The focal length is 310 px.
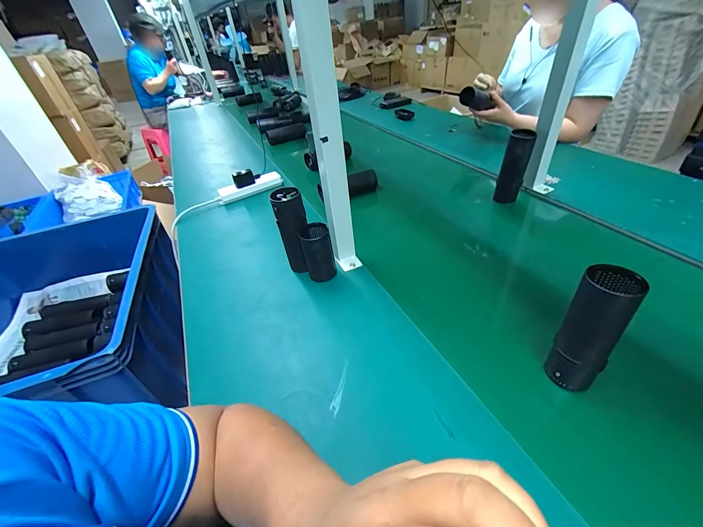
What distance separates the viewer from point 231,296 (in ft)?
1.954

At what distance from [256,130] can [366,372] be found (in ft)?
5.050

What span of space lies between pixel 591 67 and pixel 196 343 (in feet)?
4.050

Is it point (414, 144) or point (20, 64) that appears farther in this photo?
point (20, 64)

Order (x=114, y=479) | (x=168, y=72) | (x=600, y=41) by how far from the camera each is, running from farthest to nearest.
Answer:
(x=168, y=72), (x=600, y=41), (x=114, y=479)

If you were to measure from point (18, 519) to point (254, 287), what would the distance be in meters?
0.462

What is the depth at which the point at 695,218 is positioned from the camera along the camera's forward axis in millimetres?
639

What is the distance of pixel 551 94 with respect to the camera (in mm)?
670

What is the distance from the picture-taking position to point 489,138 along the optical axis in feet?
4.071

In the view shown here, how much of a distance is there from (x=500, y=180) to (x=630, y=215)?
27.3cm

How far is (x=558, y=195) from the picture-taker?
30.07 inches

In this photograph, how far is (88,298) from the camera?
0.878 m

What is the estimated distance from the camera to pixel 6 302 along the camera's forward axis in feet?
3.038

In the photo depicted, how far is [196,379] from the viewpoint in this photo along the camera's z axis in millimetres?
468

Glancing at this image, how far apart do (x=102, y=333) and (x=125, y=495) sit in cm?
75.6

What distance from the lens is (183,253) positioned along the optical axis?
740 mm

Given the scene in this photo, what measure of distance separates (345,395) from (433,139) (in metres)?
1.063

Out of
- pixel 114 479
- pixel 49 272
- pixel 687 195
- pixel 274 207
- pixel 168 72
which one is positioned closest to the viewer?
pixel 114 479

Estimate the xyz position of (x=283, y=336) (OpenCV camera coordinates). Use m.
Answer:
(-0.111, 0.120, 0.508)

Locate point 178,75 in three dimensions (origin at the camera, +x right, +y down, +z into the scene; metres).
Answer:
(-1.257, -1.363, 2.257)

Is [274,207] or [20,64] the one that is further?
[20,64]

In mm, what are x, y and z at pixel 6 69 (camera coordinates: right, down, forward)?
(-1790, -1007, 1617)

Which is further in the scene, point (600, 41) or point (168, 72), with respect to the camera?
point (168, 72)
